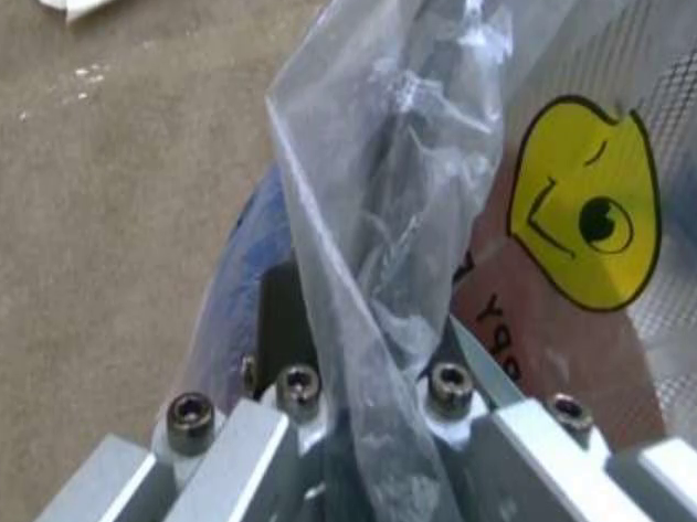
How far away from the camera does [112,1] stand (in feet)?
1.75

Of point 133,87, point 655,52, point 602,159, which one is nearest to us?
point 655,52

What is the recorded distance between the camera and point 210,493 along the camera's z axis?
7.4 centimetres

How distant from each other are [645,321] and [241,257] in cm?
15.8

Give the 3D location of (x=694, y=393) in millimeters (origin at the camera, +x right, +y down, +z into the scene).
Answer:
(125, 36, 211)

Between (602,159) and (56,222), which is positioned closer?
(602,159)

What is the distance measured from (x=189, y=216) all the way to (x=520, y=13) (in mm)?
400

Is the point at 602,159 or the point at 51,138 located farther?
the point at 51,138

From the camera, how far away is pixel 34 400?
38.1 centimetres

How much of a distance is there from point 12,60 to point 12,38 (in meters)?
0.02

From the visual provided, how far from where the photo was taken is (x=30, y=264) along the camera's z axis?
0.41 metres

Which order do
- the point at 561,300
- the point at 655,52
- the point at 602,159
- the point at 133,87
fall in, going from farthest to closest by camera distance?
the point at 133,87 → the point at 561,300 → the point at 602,159 → the point at 655,52

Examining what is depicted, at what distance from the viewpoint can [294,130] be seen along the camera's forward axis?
0.11 metres

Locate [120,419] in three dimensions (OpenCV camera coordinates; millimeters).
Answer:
(-175, 92, 399)

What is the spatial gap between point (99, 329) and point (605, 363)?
35.7 centimetres

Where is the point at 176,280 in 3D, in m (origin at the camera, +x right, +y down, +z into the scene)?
(-0.149, 0.013, 0.453)

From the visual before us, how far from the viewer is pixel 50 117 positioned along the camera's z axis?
46.5 centimetres

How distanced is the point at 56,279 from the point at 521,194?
37.0 centimetres

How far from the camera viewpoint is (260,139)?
1.756ft

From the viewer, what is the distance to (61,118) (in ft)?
1.54

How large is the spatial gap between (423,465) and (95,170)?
448 millimetres

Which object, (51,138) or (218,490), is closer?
(218,490)

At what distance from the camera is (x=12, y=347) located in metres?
0.39
